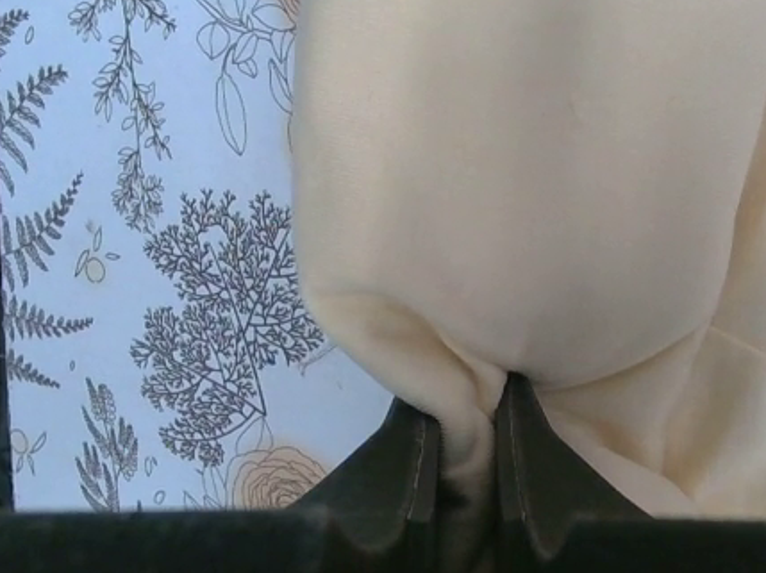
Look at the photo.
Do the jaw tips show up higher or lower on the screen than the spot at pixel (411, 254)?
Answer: lower
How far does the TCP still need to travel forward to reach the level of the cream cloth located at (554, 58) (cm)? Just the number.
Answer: 3.4
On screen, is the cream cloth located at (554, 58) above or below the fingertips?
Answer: above
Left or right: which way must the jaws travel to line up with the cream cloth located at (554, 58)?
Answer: right
